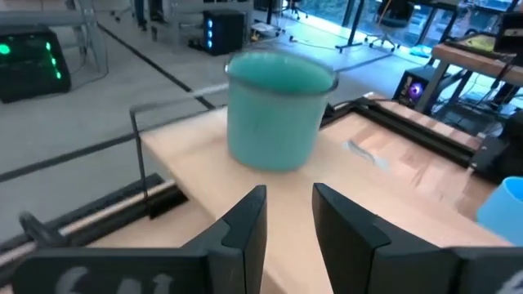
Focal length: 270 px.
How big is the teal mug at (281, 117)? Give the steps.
Physical span ≈ 13.3 cm
Edge pixels: (281, 52), (281, 171)
Apparent span = 171 - 52 = 119 px
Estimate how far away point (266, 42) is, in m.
4.00
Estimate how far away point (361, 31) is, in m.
4.45
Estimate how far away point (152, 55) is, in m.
3.15
